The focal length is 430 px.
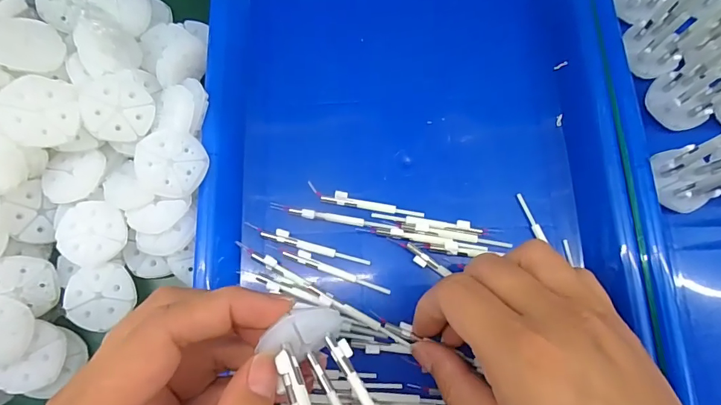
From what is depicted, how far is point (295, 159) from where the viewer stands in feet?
0.92

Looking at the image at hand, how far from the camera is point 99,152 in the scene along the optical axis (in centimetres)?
26.0

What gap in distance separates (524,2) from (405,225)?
18.5 cm

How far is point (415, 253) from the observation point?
25.9cm

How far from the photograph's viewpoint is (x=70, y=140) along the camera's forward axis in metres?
0.25

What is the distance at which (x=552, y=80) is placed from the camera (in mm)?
292

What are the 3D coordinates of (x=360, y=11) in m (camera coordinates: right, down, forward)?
(0.000, -0.146, 0.327)

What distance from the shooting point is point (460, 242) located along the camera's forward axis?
259mm

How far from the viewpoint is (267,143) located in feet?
0.92

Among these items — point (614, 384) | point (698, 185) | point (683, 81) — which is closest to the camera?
point (614, 384)

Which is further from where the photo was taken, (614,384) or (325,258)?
(325,258)

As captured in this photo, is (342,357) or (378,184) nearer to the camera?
(342,357)

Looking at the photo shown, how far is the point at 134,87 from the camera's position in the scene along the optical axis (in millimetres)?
256

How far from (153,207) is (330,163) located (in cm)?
10.9

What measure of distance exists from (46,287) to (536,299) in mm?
270

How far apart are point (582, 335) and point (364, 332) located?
0.390ft

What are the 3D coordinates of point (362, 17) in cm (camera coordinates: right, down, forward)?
(0.2, -14.0, 32.5)

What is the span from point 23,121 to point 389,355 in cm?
24.1

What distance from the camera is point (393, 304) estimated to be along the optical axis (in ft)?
0.84

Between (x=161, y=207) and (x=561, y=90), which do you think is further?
(x=561, y=90)

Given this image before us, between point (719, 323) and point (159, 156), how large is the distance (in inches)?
13.24

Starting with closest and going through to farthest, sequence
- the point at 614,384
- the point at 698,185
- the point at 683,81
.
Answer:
the point at 614,384 → the point at 698,185 → the point at 683,81

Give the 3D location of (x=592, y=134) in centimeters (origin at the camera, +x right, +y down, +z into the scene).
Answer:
(14.2, -4.2, 26.1)
